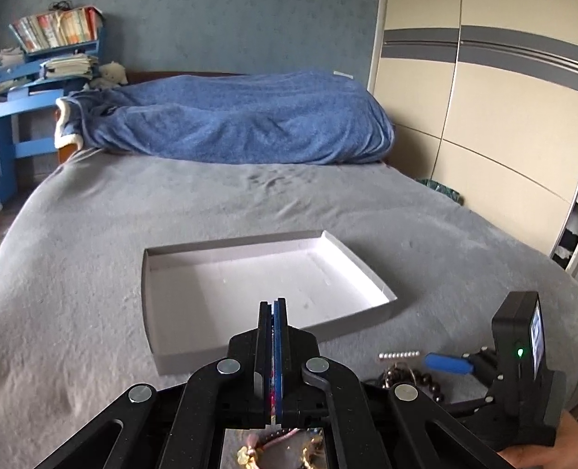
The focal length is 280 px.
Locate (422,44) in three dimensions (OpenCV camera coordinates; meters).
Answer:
(0.910, -1.271, 1.446)

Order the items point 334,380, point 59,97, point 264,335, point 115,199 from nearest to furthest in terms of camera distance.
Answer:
point 334,380 < point 264,335 < point 115,199 < point 59,97

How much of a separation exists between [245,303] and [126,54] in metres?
1.758

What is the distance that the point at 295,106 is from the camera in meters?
1.122

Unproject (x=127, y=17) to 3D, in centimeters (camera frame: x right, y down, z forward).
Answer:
(-95.4, -133.5, 113.5)

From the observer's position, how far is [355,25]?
1.701 metres

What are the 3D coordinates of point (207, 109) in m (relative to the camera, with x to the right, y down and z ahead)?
(-0.328, -0.517, 1.055)

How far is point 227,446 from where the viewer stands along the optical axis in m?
0.184

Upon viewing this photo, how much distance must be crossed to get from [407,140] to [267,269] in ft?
5.636

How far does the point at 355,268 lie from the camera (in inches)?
16.45

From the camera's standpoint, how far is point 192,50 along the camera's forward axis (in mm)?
1425

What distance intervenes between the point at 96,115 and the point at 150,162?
1.095 feet

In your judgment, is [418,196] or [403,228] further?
[418,196]

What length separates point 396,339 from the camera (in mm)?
323

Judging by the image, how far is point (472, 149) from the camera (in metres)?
1.282

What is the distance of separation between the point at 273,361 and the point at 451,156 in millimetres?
1722

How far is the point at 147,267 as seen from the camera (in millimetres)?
346

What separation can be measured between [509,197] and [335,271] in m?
1.250

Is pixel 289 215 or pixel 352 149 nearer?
pixel 289 215

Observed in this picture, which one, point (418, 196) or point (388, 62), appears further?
point (388, 62)

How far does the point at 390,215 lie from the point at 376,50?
6.073ft

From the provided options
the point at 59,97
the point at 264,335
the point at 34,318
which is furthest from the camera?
the point at 59,97

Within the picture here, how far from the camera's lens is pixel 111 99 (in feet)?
3.164
